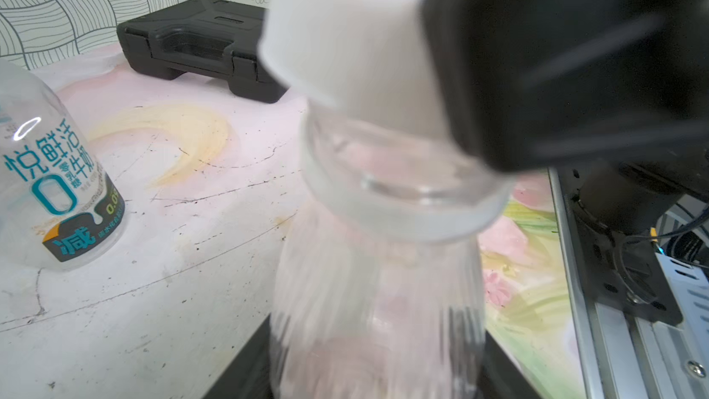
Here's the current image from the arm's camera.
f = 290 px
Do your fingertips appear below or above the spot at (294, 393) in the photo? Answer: above
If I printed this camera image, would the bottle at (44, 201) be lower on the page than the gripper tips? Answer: no
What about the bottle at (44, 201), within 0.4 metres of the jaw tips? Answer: yes
